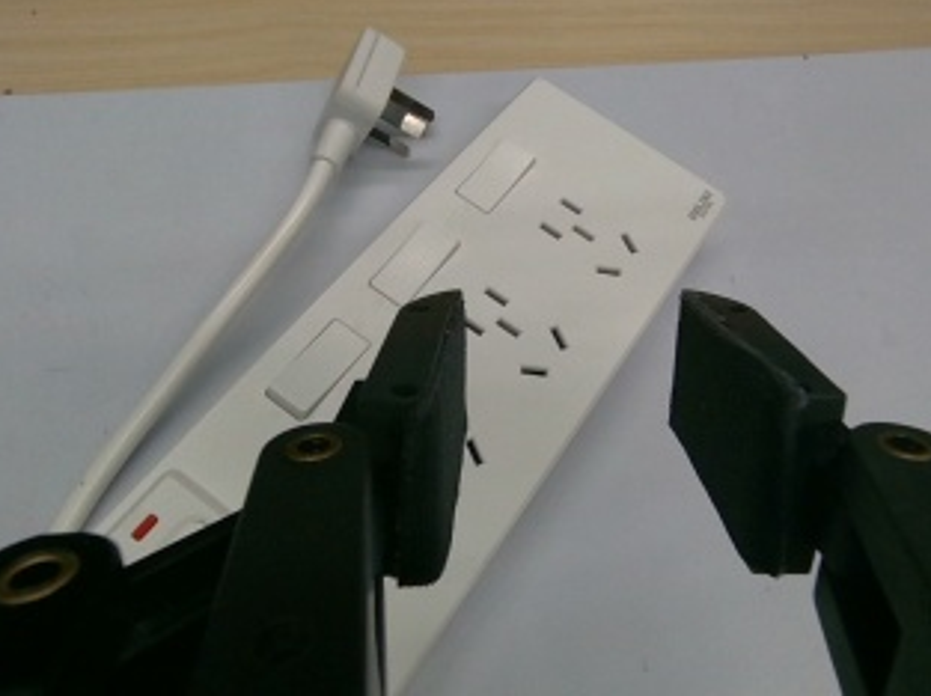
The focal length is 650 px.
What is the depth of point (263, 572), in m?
0.057
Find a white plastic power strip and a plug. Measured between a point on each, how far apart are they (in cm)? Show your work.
White plastic power strip: pixel (560, 224), depth ≈ 21.4 cm
Plug: pixel (376, 114), depth ≈ 21.8 cm
Gap in the image plane ≈ 7.3 cm
Depth gap = 21.8 − 21.4 = 0.4 cm
Distance = √(gap in the image plane² + depth gap²) = √(7.3² + 0.4²) = 7.3 cm
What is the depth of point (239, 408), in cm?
17.6
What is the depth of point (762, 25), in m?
0.336
